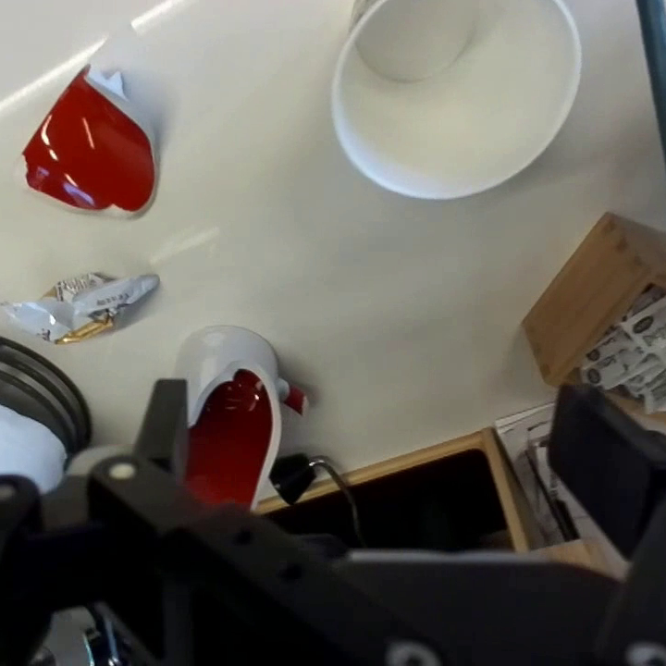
<question>Should a rope on the broken cup at (227,357) be pulled rightwards to centre it in the frame? Format: JSON</question>
<answer>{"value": "yes"}</answer>
<question>Suppose I flip the picture like a mirror. Where does the curved red shard land relative to the broken cup at (227,357): left or right? Format: JSON</question>
<answer>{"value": "right"}</answer>
<question>Someone behind the camera is looking at the paper cup at (466,157). Which way should they turn their head to see the crumpled wrapper, right or left? Format: JSON</question>
<answer>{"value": "left"}</answer>
<question>Which direction should the curved red shard be nudged, right or left, to bring it sideways toward the paper cup at (466,157) in the picture? Format: JSON</question>
<answer>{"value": "right"}</answer>
<question>If the image were mistakenly rotated a full 360 degrees, which side of centre would the crumpled wrapper land on, right or left? Format: JSON</question>
<answer>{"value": "left"}</answer>
<question>Should a planner that only sees the right half of the picture be able to grasp the wooden box at (578,300)? Format: JSON</question>
<answer>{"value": "yes"}</answer>
